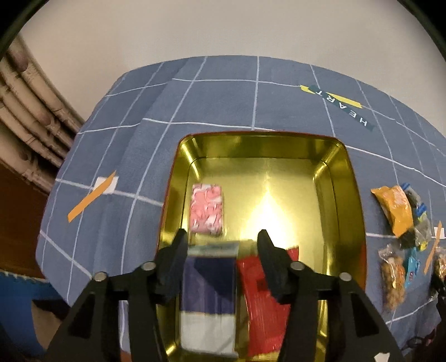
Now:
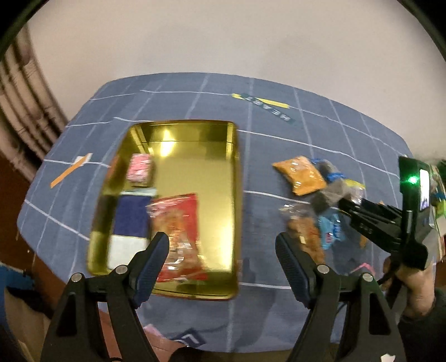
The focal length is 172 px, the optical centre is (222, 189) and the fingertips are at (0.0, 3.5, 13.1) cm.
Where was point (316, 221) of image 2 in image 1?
[404, 261]
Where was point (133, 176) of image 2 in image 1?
[202, 225]
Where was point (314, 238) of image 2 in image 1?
[401, 280]
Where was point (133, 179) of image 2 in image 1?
[201, 229]
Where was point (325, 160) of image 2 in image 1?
[410, 188]
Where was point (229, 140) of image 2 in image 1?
[325, 160]
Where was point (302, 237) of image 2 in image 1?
[394, 281]
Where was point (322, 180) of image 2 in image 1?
[411, 214]
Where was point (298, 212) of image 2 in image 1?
[392, 254]
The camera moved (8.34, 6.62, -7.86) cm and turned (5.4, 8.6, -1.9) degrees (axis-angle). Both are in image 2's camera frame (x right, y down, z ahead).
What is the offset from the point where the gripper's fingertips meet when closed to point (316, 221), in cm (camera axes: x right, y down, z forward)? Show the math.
Same point in image 1: (404, 261)
Lens distortion: too large to triangulate
Depth by eye ~ 21.5 cm
Right of the camera ~ 13.4 cm
Down from the camera ~ 4.6 cm
Offset = (right, down, depth) - fingertips = (13.4, 4.6, 21.5) - (0.0, 3.5, 13.1) = (13.4, 1.1, 8.4) cm
Is that point where the fingertips would close? no
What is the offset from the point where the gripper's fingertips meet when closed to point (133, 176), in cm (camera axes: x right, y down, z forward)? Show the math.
Same point in image 1: (202, 225)
Lens distortion: large, but it has little effect on this depth
Without the rotation = (202, 225) rotated by (-5.4, -8.6, 1.9) degrees = (173, 243)
Parallax in y = 243 - 176 = 67 px
Pixels from centre = 243 - 189 = 54 px
Depth = (focal length * move down - pixels from centre * move ahead) / parallax = (172 * 6.62 - 54 * (-7.86)) / 67 = (1138.64 - (-424.44)) / 67 = 1563.08 / 67 = 23.3 cm
Right of the camera ~ -13.2 cm
Down from the camera ~ -1.9 cm
Offset = (right, down, depth) - fingertips = (-13.2, -1.9, 23.3) - (0.0, 3.5, 13.1) = (-13.2, -5.4, 10.2) cm
Is that point where the fingertips would close? no
